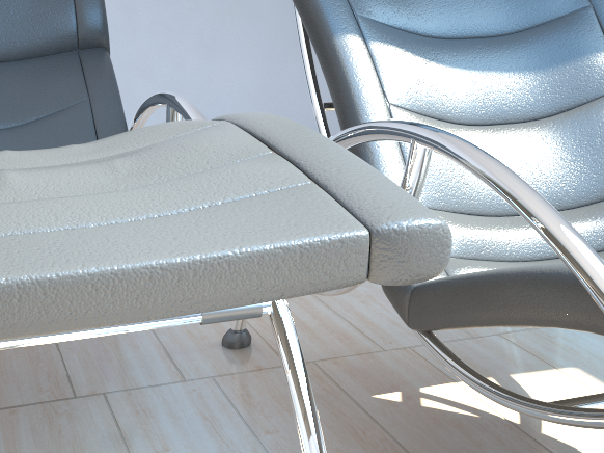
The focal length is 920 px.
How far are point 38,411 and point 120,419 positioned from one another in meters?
0.19

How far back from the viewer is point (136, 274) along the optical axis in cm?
62

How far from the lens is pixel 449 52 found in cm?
182

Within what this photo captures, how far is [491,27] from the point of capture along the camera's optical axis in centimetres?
190

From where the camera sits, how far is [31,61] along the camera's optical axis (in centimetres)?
221

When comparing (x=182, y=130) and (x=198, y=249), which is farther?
(x=182, y=130)

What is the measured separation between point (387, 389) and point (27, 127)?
99 cm

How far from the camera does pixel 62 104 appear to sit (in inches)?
81.8

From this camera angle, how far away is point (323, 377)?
2113mm

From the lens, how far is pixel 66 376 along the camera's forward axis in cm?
211

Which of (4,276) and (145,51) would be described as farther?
(145,51)

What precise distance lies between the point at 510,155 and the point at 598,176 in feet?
0.57

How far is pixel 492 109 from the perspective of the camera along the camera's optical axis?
181 cm

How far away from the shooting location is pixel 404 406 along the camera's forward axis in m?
1.97

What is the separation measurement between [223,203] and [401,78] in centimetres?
101

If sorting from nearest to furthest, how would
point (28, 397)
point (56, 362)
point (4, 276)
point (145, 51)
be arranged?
1. point (4, 276)
2. point (28, 397)
3. point (56, 362)
4. point (145, 51)

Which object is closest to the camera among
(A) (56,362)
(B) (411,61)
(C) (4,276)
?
(C) (4,276)

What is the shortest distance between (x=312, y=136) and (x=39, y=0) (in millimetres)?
1529

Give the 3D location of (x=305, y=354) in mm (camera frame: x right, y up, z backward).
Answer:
(7, -309, -2243)

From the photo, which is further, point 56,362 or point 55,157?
point 56,362

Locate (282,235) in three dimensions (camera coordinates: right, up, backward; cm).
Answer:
(-1, -1, -68)

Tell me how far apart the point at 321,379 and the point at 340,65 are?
2.50ft

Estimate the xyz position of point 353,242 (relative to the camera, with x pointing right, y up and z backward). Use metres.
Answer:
(0.04, -0.01, -0.68)
